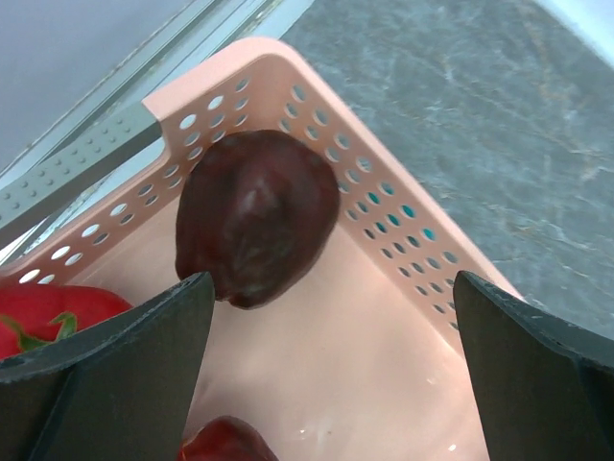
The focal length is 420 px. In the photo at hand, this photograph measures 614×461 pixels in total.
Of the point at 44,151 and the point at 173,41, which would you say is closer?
the point at 44,151

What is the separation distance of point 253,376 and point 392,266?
0.10 metres

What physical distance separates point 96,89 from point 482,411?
292 mm

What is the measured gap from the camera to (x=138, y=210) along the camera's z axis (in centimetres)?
21.0

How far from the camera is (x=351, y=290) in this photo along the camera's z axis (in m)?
0.25

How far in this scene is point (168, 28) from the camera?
0.964ft

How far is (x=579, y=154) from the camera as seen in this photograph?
31.0 cm

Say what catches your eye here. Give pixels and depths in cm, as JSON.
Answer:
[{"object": "pink basket", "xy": [387, 222], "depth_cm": 21.7}, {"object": "dark maroon fruit", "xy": [257, 216], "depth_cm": 17.6}]

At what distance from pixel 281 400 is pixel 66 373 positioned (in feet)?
0.56

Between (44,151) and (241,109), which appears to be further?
(44,151)

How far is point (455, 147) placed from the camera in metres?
0.29

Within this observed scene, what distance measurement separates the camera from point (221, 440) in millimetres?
194

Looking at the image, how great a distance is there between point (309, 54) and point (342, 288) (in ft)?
0.52

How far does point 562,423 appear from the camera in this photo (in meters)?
0.07

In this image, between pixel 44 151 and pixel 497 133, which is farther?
pixel 497 133

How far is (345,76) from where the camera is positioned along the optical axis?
281mm

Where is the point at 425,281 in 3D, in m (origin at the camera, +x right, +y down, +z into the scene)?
(0.067, 0.029, 0.228)

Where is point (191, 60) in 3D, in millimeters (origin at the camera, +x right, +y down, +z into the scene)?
(-77, -114, 284)
